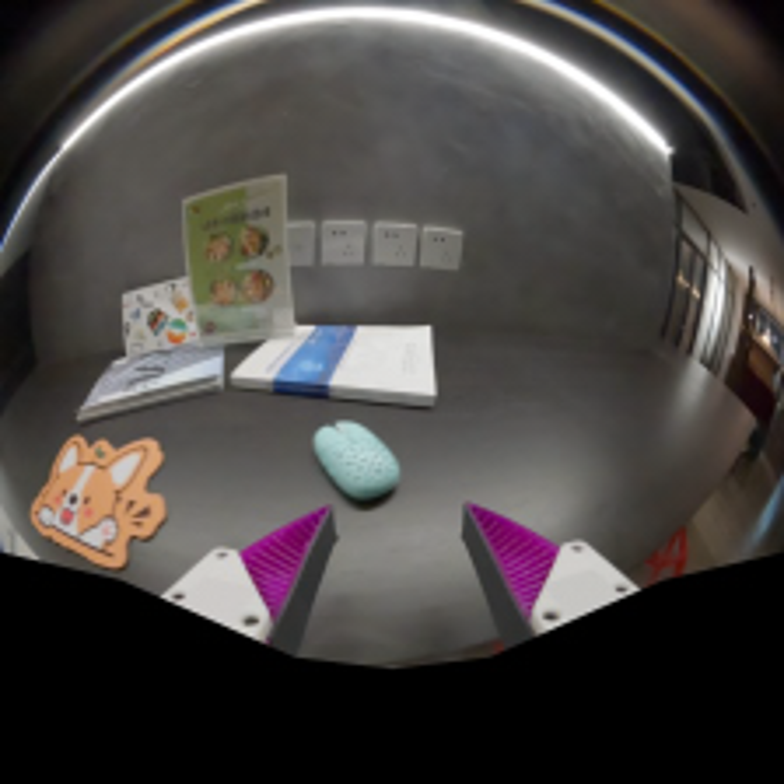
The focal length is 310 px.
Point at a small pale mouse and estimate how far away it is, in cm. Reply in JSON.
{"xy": [358, 460], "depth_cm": 27.0}
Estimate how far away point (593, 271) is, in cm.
66.9
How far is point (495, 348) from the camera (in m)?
0.620
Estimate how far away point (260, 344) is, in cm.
56.0
